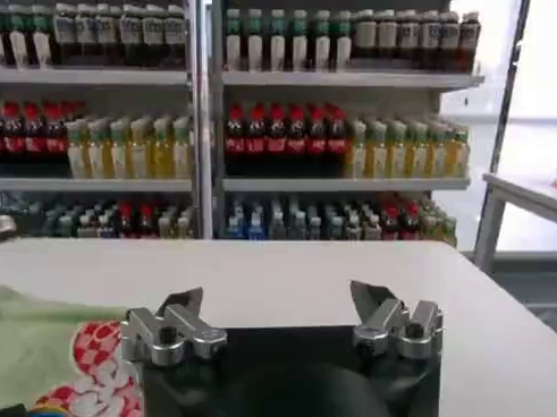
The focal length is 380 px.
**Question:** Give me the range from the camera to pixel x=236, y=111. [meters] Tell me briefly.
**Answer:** Its depth is about 1.32 meters.

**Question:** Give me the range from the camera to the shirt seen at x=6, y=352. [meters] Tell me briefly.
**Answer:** Its depth is about 0.35 meters.

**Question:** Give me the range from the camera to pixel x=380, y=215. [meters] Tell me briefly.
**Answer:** Its depth is about 1.44 meters.

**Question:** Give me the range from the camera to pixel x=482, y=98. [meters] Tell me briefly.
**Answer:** Its depth is about 1.83 meters.

